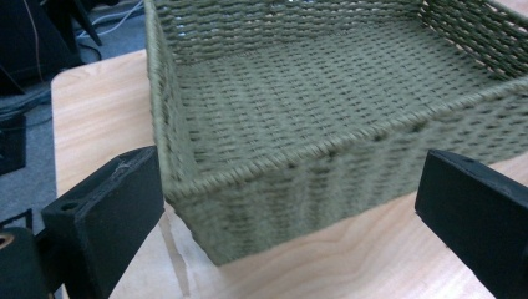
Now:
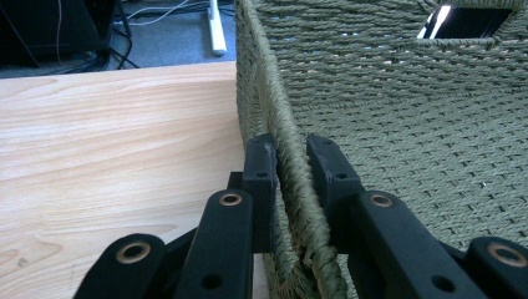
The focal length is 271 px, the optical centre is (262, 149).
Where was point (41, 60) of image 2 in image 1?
[24, 85]
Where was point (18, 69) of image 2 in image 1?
[2, 98]
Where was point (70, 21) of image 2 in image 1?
[43, 41]
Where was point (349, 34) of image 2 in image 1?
out of view
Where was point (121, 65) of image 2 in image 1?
hidden
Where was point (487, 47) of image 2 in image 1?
out of view
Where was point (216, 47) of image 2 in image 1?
hidden
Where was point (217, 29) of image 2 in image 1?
hidden
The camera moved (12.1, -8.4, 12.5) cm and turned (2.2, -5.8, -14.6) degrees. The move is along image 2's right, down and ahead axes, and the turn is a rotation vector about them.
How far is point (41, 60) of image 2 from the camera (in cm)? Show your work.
Same point in image 1: (24, 85)
Lens distortion: small
With the camera's turn undone = (24, 85) rotated by (-2.2, 5.8, 14.6) degrees = (91, 51)
Parallax in x = 91 - 41 = 50 px
Pixels from centre = 91 - 262 = -171 px
Depth = (focal length · move right - pixels from centre · move ahead) / parallax = (271 · 12.1 - (-171) · 12.5) / 50 = (3279.1 - (-2137.5)) / 50 = 5416.6 / 50 = 108.3 cm
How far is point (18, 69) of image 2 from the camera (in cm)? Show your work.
Same point in image 1: (2, 98)
Lens distortion: small
With the camera's turn undone = (2, 98) rotated by (-2.2, 5.8, 14.6) degrees = (70, 58)
Parallax in x = 70 - 18 = 52 px
Pixels from centre = 70 - 262 = -192 px
Depth = (focal length · move right - pixels from centre · move ahead) / parallax = (271 · 12.1 - (-192) · 12.5) / 52 = (3279.1 - (-2400)) / 52 = 5679.1 / 52 = 109.2 cm
